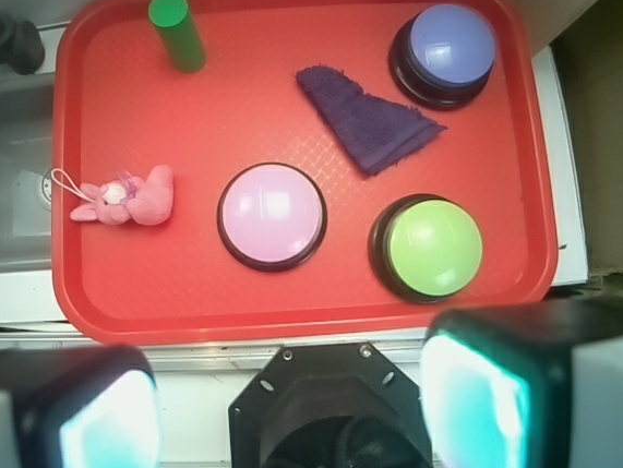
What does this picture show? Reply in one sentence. A tray holding three round dome-topped buttons, a folded cloth, a green cylinder and a small plush toy is seen from above, with parts of a gripper at the bottom.
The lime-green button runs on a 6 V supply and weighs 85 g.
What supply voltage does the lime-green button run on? 6 V
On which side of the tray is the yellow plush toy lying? The plush toy is on the left side, but it is pink, not yellow.
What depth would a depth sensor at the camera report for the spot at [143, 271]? 28.1 centimetres
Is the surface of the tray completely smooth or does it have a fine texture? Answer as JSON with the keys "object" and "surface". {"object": "tray", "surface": "fine texture"}
